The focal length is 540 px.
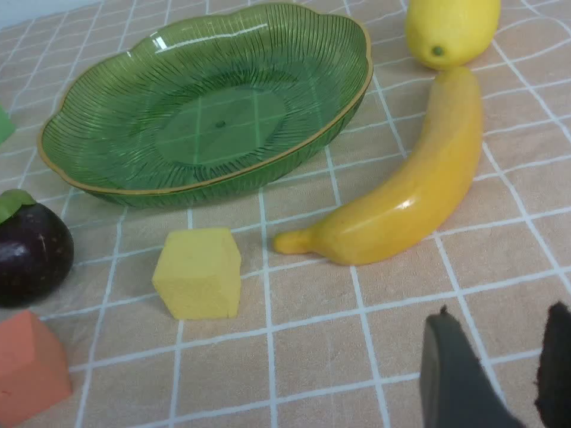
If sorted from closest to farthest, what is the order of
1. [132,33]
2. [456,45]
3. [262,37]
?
1. [456,45]
2. [262,37]
3. [132,33]

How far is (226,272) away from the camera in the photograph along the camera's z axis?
27.5 centimetres

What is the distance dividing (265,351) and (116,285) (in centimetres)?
11.1

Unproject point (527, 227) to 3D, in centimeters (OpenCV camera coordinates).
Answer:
(12.7, 0.7, 28.2)

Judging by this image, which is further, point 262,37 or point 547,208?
point 262,37

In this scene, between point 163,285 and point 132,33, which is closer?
point 163,285

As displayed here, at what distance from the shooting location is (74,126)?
0.418m

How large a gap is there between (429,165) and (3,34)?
0.652m

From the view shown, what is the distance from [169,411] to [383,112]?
246mm

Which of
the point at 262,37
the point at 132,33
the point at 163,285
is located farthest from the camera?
the point at 132,33

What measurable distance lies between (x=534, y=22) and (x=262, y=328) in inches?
12.97

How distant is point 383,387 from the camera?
23.7 cm

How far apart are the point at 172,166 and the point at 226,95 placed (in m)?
0.095

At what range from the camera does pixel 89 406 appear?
26.5 cm

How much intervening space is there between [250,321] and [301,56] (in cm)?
25.4

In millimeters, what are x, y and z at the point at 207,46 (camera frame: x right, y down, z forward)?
(-68, -147, 477)

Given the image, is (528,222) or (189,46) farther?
(189,46)

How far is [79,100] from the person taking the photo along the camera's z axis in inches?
17.30

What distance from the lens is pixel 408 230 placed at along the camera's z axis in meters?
0.275

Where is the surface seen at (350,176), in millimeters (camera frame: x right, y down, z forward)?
(42, -24, 344)

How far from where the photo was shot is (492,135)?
340mm

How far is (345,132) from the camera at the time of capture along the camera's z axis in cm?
38.1

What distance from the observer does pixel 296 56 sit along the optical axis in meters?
0.452
